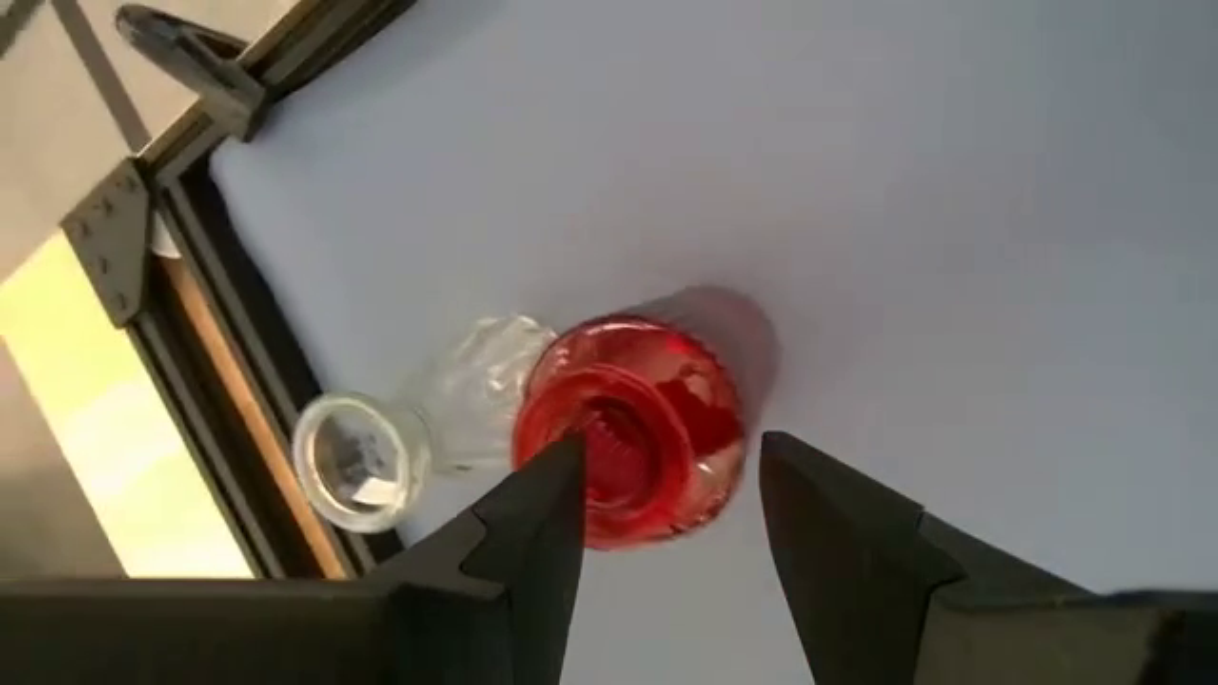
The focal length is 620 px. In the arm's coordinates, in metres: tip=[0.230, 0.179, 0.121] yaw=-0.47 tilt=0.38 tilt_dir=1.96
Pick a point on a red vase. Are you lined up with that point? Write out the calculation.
Red vase: at (628, 436)
Spot straight below the gripper: (687, 435)
Error right in the image ≈ -0.012 m
Error up in the image ≈ -0.001 m
Image right, in the arm's axes = (cos(yaw), sin(yaw)) = (cos(-0.47), sin(-0.47)) = (0.892, -0.453)
Image up, in the arm's axes = (-sin(yaw), cos(yaw)) = (0.453, 0.892)
Move = error right × image right + error up × image up = -0.012 × (0.892, -0.453) + (-0.001) × (0.453, 0.892) = (-0.011, 0.005) m
Target = tip + move = (0.230, 0.179) + (-0.011, 0.005) = (0.219, 0.184) m
Length of the move = √((-0.011)² + 0.005²) = 0.012 m
Lined up (within 0.02 m)? 0.012 < 0.02, so yes
